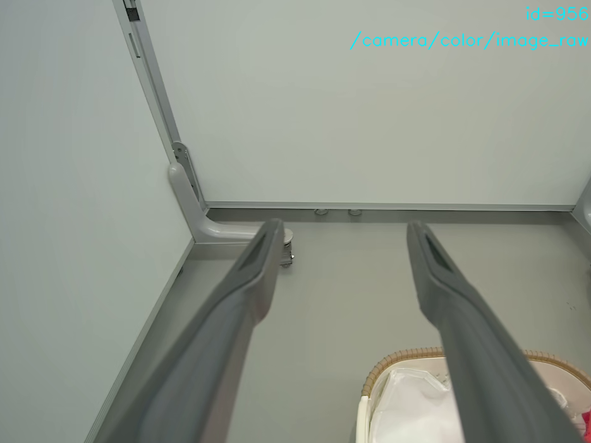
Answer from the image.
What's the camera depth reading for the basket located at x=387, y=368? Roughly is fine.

Approx. 38 cm

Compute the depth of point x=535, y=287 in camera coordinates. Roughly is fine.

Approx. 60 cm

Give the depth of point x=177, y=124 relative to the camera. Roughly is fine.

Approx. 66 cm

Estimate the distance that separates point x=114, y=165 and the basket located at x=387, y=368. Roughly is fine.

Approx. 45 cm

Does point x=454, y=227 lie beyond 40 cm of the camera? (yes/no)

Yes

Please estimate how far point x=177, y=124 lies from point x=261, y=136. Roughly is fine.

Approx. 17 cm

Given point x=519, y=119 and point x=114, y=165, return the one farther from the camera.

Point x=519, y=119

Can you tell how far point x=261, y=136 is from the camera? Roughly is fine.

Approx. 66 cm

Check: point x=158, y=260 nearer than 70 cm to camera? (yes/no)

Yes

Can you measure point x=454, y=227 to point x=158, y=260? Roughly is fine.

Approx. 68 cm

